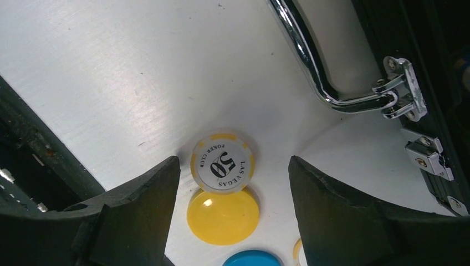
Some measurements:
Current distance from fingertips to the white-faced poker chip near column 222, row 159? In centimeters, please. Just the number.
0.8

